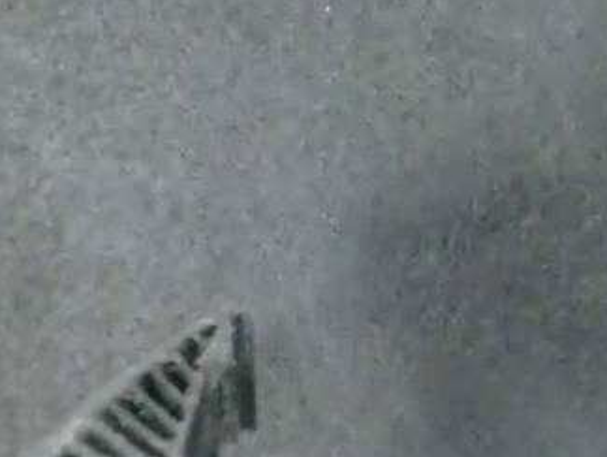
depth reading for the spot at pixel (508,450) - 149 millimetres
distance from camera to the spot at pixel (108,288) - 165 millimetres
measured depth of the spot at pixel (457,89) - 159 millimetres
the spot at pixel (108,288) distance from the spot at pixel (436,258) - 63 millimetres
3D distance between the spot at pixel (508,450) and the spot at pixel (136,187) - 85 millimetres
